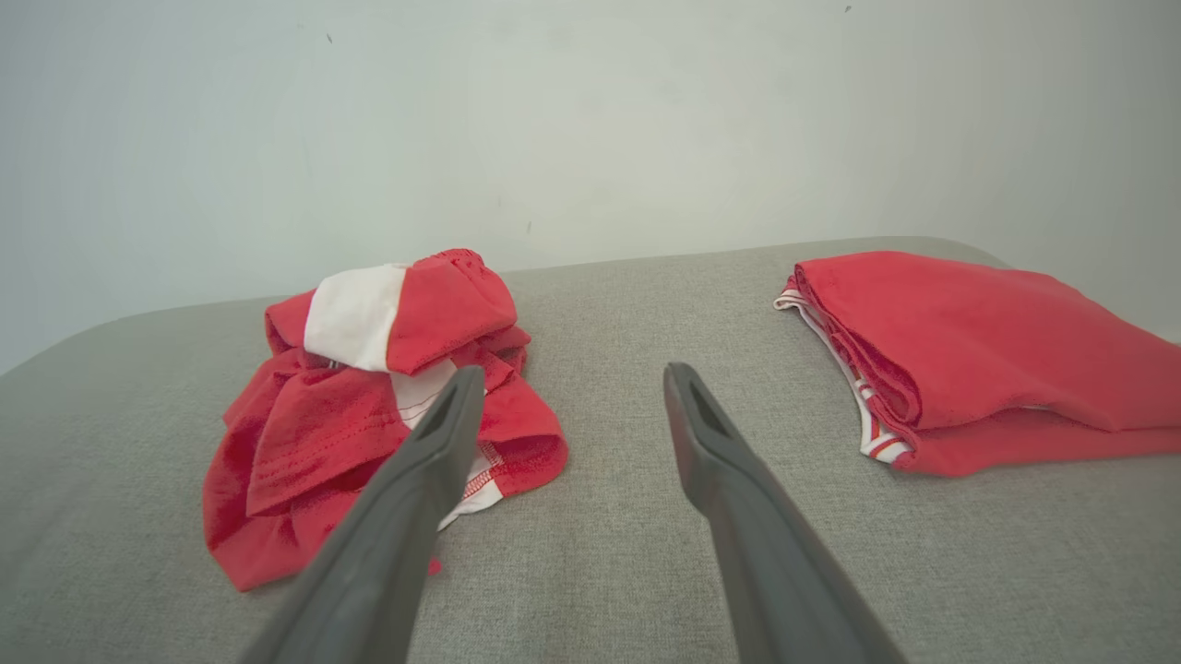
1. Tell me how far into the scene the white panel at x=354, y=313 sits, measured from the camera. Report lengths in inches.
7.9 inches
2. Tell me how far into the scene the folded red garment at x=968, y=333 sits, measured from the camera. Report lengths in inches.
9.2 inches
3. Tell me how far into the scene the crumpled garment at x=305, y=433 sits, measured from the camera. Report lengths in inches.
7.1 inches
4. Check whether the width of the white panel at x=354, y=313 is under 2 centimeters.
no
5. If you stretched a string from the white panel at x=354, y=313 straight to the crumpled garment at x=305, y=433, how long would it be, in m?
0.056 meters
